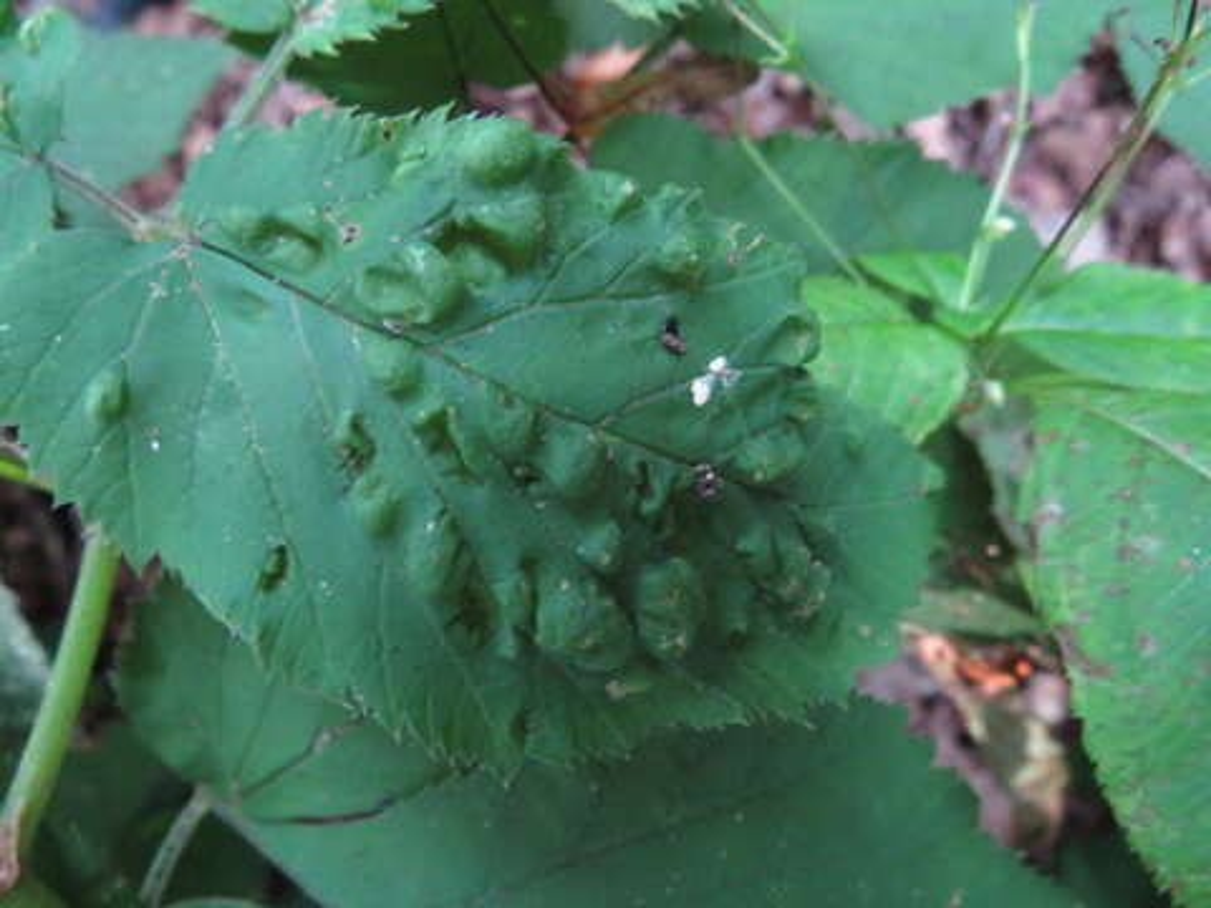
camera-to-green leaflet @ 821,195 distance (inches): 10
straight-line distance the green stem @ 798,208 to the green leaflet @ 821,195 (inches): 1
